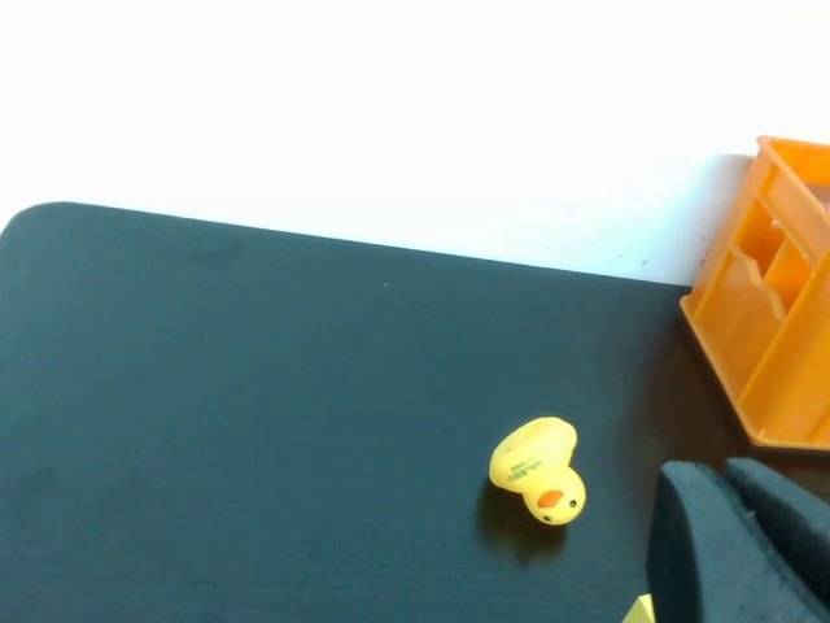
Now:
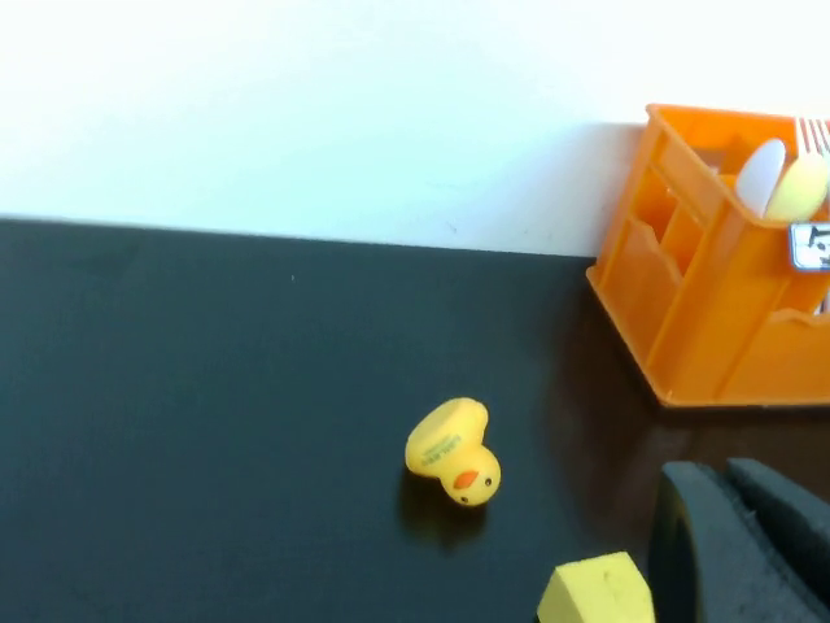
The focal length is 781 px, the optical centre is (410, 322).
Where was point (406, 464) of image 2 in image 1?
[490, 476]
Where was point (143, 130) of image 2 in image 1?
[258, 133]
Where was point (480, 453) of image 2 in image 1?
[567, 474]
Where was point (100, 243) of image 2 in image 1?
[208, 238]
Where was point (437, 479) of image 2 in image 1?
[520, 495]
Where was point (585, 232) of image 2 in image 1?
[682, 261]
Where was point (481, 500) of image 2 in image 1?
[564, 521]
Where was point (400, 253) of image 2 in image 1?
[491, 268]
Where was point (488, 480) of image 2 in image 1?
[573, 502]
